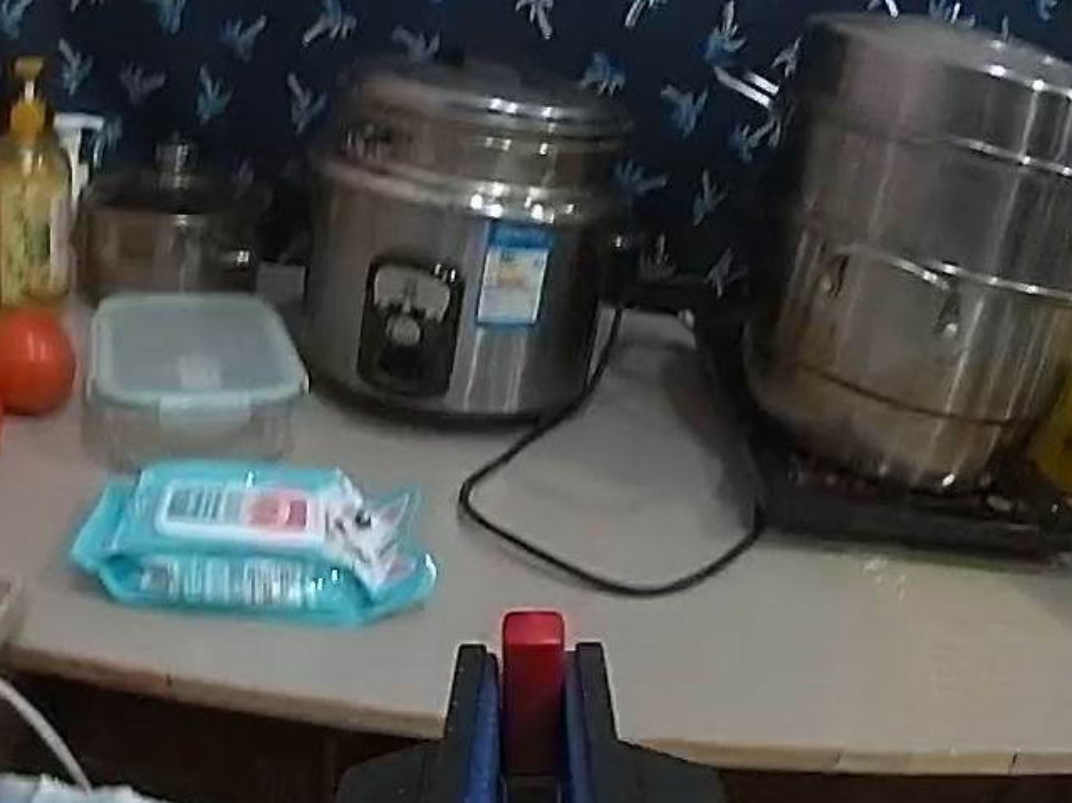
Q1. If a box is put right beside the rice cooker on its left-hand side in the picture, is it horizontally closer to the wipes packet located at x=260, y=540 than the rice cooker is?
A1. yes

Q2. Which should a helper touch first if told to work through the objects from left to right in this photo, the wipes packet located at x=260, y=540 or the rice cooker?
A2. the wipes packet

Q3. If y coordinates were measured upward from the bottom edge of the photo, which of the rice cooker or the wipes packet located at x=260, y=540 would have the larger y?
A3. the rice cooker

